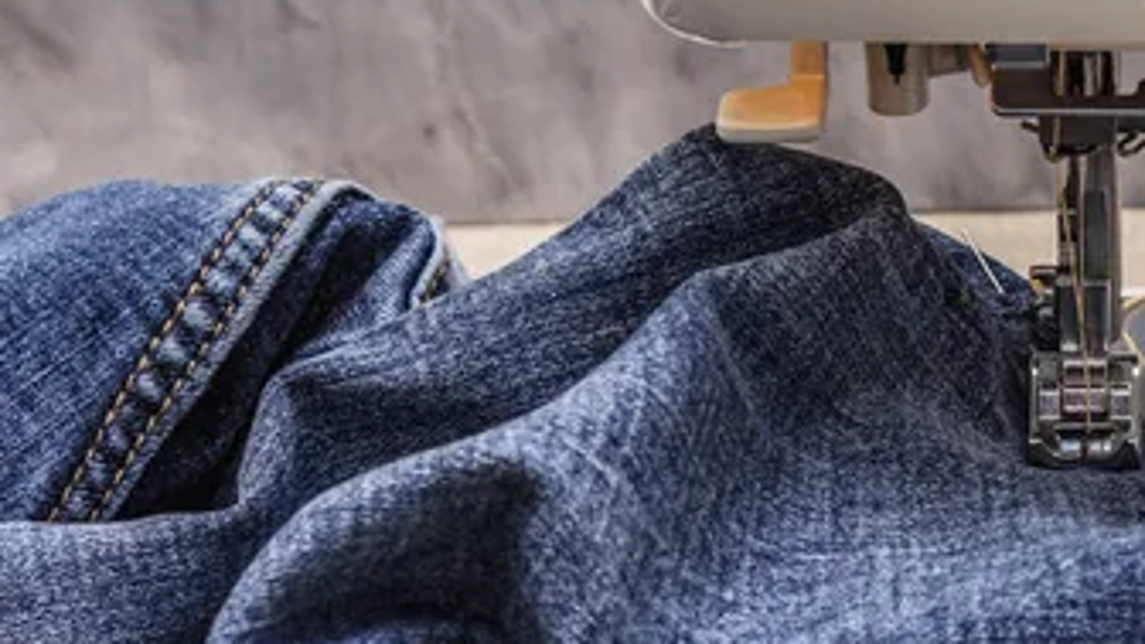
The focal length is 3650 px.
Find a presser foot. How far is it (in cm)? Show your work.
Position in the image: (1085, 410)
Endpoints: (1030, 400), (1143, 420)
Apparent size = sqrt((1143 - 1030)^2 + (420 - 400)^2) = 115 px
Physical size ≈ 1.7 cm
Depth = focal length * physical size / apparent size = 3650 * 1.7 / 115 = 54.0 cm
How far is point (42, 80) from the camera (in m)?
0.747
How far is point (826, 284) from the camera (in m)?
0.518
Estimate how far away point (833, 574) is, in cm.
48.5
